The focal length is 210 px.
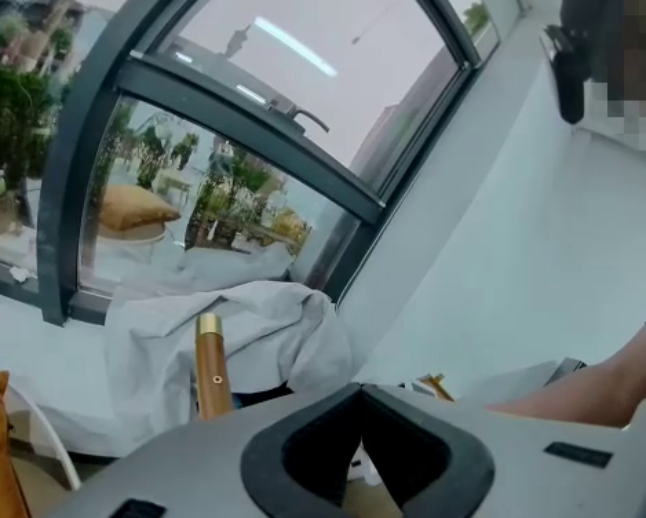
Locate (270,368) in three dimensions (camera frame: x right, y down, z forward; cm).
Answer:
(-13.8, 27.1, 47.8)

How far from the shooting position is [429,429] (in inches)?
2.01

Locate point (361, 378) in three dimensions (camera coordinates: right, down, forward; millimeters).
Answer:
(128, 421, 651)

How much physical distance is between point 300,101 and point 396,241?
20.63 inches

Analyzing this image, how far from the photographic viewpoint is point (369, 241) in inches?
29.71

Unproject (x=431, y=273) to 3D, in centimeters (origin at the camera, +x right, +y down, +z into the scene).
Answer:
(32.0, 3.8, 56.1)

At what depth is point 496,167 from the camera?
1.585 feet

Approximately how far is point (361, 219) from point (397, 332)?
1.382 feet

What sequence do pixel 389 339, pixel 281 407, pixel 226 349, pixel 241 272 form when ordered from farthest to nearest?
1. pixel 241 272
2. pixel 389 339
3. pixel 226 349
4. pixel 281 407

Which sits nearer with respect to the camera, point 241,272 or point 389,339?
point 389,339

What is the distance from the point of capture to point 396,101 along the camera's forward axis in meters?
0.636

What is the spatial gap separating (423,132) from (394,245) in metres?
0.439

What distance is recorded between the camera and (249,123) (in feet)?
1.483

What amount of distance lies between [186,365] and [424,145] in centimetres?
100.3

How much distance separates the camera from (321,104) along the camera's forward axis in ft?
1.823

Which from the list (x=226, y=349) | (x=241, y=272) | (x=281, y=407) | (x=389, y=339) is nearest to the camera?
(x=281, y=407)

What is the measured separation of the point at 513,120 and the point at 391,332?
81.4cm

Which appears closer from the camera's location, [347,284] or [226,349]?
[226,349]

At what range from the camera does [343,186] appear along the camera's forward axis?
0.639m

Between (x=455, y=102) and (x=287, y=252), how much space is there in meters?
0.952

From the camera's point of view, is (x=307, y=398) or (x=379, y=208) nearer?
(x=307, y=398)

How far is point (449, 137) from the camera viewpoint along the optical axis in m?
0.625

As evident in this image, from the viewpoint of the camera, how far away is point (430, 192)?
63.3 cm
